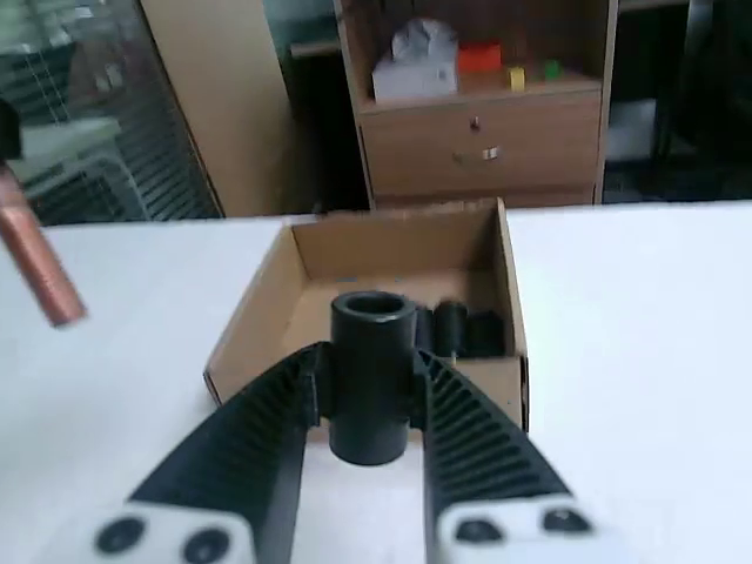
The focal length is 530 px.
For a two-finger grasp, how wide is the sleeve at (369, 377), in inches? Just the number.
0.7
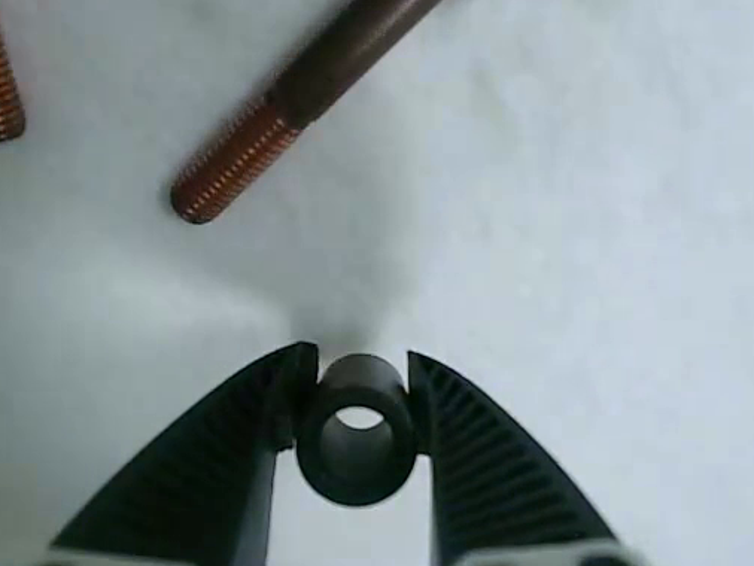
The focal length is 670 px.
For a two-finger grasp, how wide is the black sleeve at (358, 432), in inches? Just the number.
0.8
